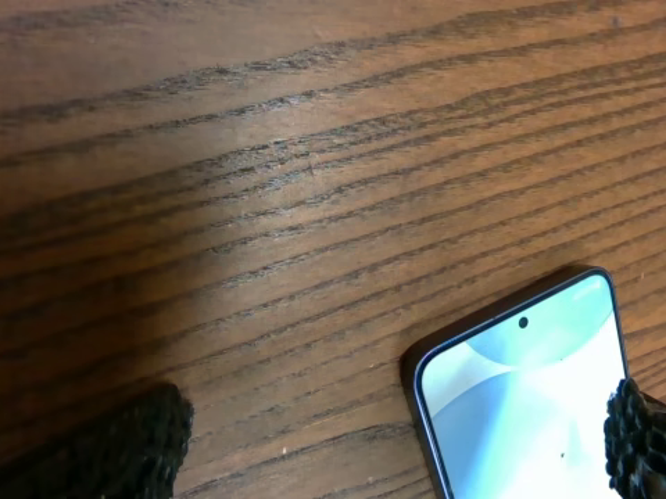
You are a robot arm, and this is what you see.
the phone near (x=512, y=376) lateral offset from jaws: 3.3 centimeters to the right
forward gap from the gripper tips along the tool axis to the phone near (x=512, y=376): 3.1 centimeters
